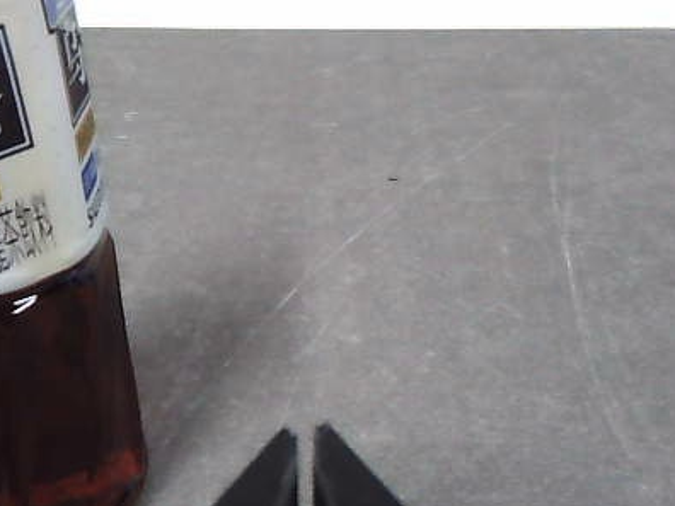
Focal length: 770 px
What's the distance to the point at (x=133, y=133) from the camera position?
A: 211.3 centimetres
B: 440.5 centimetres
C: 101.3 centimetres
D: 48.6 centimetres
D
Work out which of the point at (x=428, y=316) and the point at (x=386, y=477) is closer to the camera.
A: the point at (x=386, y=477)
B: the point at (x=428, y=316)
A
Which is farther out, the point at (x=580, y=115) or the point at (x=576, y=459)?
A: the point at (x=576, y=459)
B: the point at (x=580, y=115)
B
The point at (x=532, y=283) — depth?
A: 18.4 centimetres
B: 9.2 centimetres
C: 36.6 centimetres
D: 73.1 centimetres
C
